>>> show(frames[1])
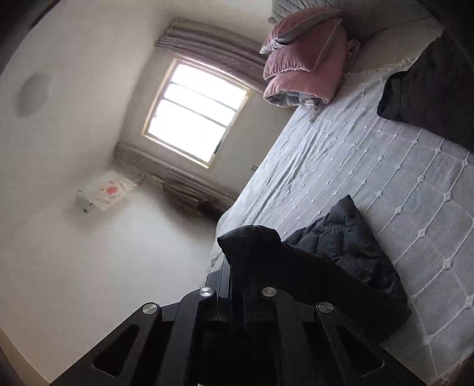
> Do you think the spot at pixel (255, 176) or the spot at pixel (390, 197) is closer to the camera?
spot at pixel (390, 197)
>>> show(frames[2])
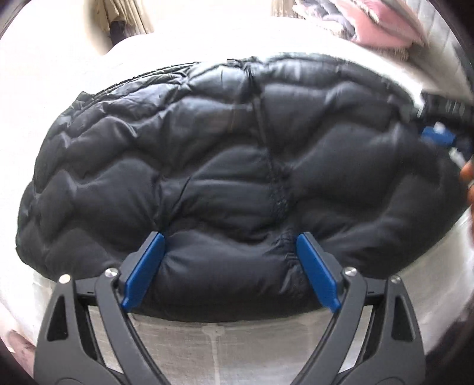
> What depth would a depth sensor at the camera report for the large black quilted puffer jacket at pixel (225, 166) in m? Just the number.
0.11
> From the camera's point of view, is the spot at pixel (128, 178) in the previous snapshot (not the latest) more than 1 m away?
yes
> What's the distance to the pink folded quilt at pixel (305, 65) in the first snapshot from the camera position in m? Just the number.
0.57
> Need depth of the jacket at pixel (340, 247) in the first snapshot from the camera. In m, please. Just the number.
0.30
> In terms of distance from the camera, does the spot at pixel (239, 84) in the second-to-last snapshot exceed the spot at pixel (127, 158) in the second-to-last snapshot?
no
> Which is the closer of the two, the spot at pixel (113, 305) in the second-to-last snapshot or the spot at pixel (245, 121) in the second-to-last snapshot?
spot at pixel (113, 305) in the second-to-last snapshot
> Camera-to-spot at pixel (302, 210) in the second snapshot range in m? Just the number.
0.11
